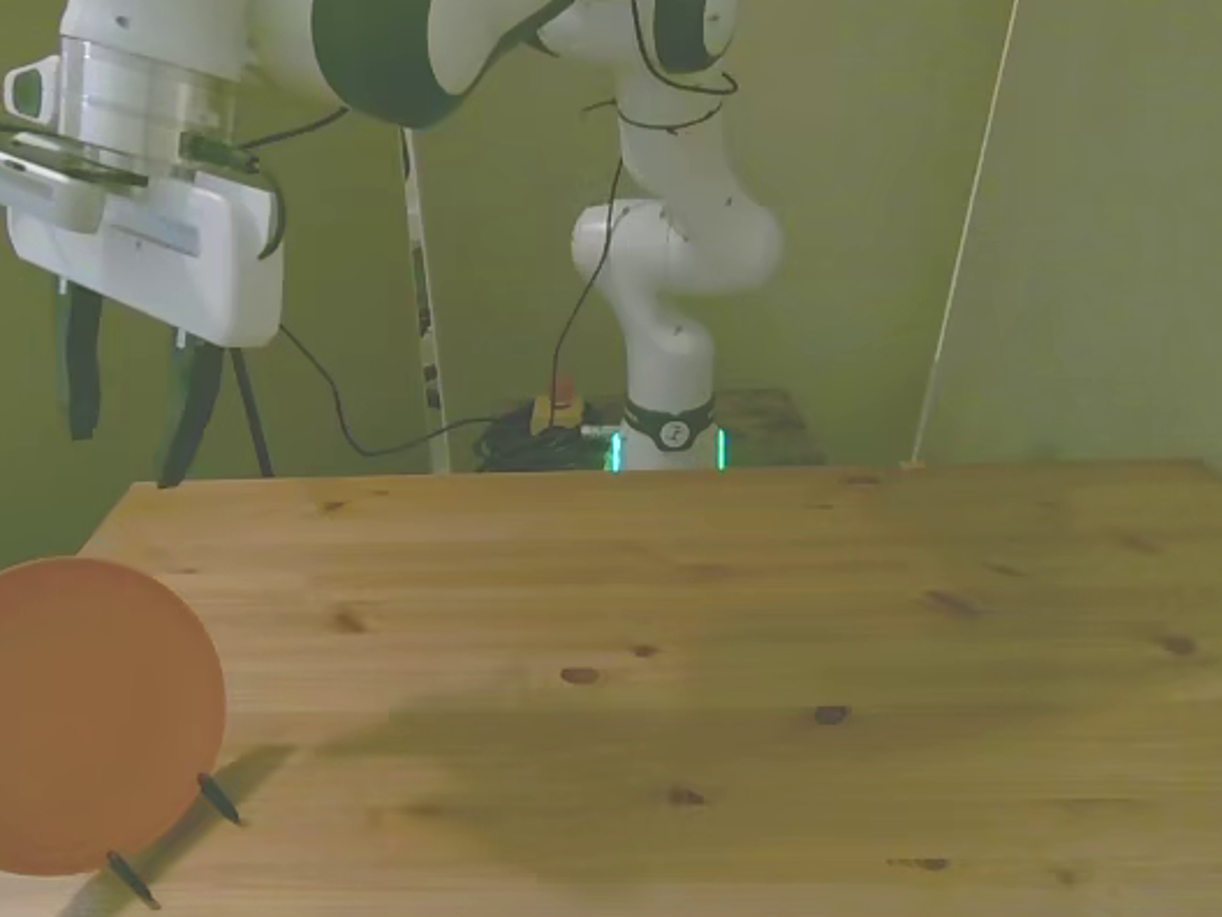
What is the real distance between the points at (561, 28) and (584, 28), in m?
0.025
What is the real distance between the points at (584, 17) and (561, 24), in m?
0.027
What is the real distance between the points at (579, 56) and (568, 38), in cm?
2.3
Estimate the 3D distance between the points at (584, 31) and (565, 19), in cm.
2.0
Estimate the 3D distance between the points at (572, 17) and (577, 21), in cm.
0.5
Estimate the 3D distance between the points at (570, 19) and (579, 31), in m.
0.012
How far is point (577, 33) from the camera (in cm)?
78.9
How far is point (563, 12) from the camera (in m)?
0.782
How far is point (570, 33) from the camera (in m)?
0.793
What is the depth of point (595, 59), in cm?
81.0
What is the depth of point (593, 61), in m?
0.817
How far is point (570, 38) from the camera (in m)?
0.798
